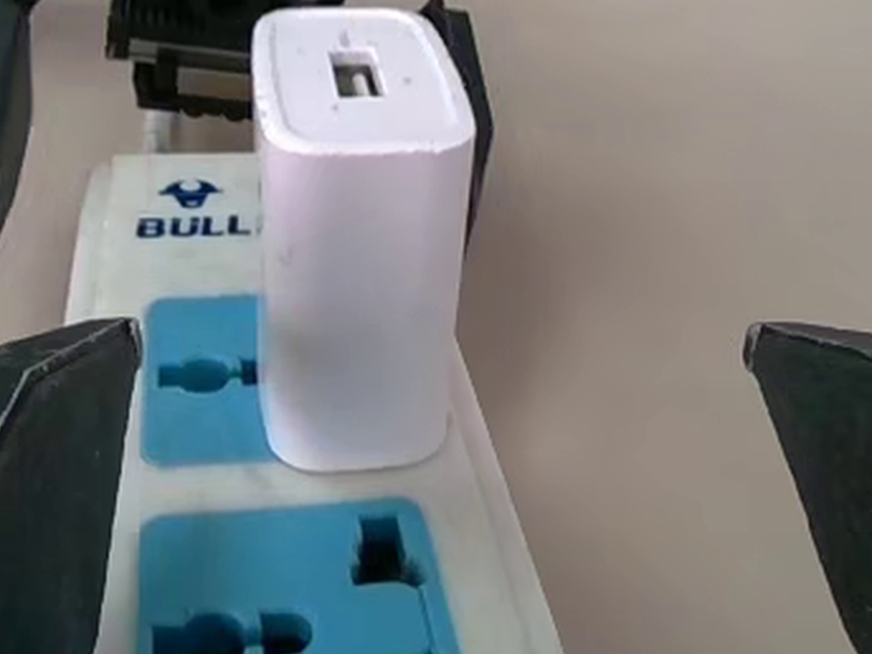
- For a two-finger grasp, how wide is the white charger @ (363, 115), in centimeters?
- 2.3 centimeters
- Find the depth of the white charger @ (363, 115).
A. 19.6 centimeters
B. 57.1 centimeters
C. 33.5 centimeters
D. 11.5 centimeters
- D. 11.5 centimeters
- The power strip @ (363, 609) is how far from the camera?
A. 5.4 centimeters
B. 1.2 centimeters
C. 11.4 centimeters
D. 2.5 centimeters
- C. 11.4 centimeters
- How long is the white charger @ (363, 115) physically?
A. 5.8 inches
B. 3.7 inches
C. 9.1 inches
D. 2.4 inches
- D. 2.4 inches
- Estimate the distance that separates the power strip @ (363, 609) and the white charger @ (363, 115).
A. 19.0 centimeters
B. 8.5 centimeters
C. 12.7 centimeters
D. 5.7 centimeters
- D. 5.7 centimeters
